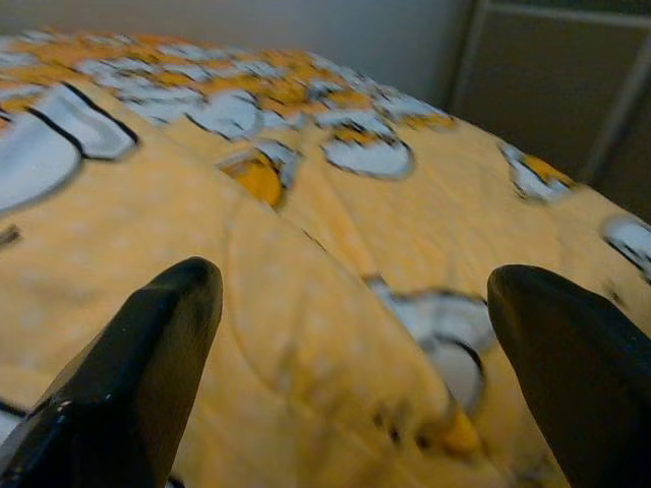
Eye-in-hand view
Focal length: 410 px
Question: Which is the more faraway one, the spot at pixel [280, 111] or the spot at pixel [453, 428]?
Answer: The spot at pixel [280, 111] sits farther back.

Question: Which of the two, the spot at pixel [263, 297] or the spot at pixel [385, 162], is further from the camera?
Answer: It would be the spot at pixel [385, 162].

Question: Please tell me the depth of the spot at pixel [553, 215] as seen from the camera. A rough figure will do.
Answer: Looks like 42 cm.

